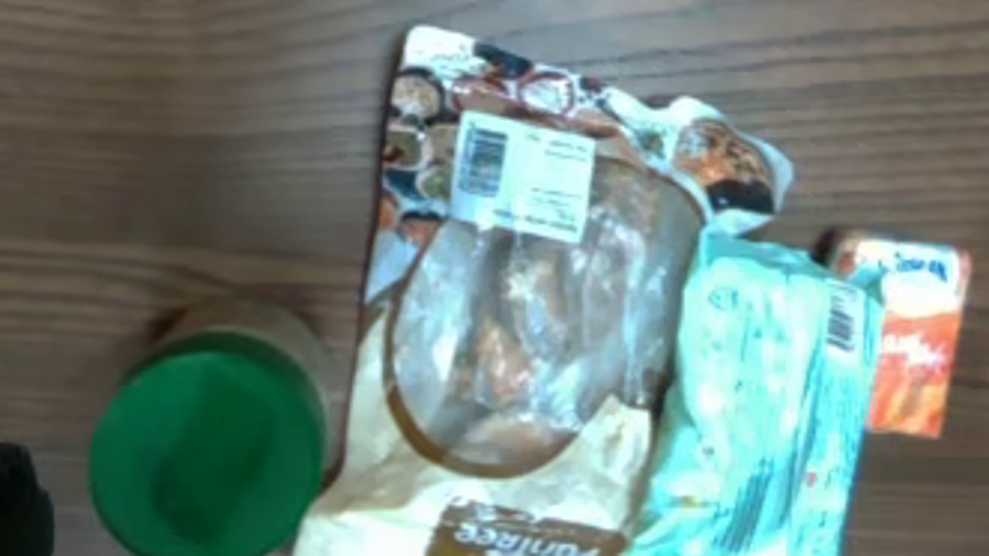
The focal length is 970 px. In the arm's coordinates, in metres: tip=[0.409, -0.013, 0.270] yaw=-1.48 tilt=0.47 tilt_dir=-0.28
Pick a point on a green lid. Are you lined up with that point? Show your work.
Green lid: at (207, 443)
Spot straight below the gripper: (391, 239)
Offset right in the picture ≈ -0.055 m
Offset up in the picture ≈ -0.051 m
Picture right, in the arm's axes = (cos(yaw), sin(yaw)) = (cos(-1.48), sin(-1.48)) = (0.091, -0.996)
Picture up, in the arm's axes = (-sin(yaw), cos(yaw)) = (0.996, 0.091)
Move = offset right × picture right + offset up × picture up = -0.055 × (0.091, -0.996) + (-0.051) × (0.996, 0.091) = (-0.056, 0.050) m
New position = tip + move = (0.409, -0.013) + (-0.056, 0.050) = (0.353, 0.037) m
Length of the move = √((-0.056)² + 0.050²) = 0.075 m
Lined up (within 0.02 m)? 0.075 ≥ 0.02, so no
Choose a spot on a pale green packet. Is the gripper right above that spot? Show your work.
Pale green packet: at (766, 414)
Spot straight below the gripper: (391, 239)
Offset right in the picture ≈ 0.131 m
Offset up in the picture ≈ -0.060 m
Picture right, in the arm's axes = (cos(yaw), sin(yaw)) = (cos(-1.48), sin(-1.48)) = (0.091, -0.996)
Picture up, in the arm's axes = (-sin(yaw), cos(yaw)) = (0.996, 0.091)
Move = offset right × picture right + offset up × picture up = 0.131 × (0.091, -0.996) + (-0.060) × (0.996, 0.091) = (-0.048, -0.136) m
New position = tip + move = (0.409, -0.013) + (-0.048, -0.136) = (0.361, -0.149) m
Length of the move = √((-0.048)² + (-0.136)²) = 0.144 m
Lined up (within 0.02 m)? 0.144 ≥ 0.02, so no
